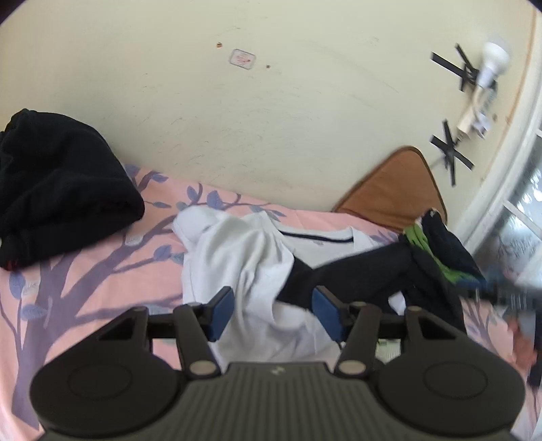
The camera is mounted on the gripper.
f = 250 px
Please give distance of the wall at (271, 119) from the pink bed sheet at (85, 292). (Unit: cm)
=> Approx. 33.5 cm
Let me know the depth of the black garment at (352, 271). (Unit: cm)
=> Approx. 27.1 cm
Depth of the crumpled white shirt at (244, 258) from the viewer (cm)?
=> Approx. 23.1 cm
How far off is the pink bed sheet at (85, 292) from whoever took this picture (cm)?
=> Approx. 15.7 cm
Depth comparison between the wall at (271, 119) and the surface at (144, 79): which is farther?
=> The wall at (271, 119)
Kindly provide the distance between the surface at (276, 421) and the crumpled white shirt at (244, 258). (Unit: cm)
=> Approx. 19.4 cm
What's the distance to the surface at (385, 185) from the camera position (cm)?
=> Approx. 47.8 cm
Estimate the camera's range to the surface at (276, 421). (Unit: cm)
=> Approx. 4.0 cm
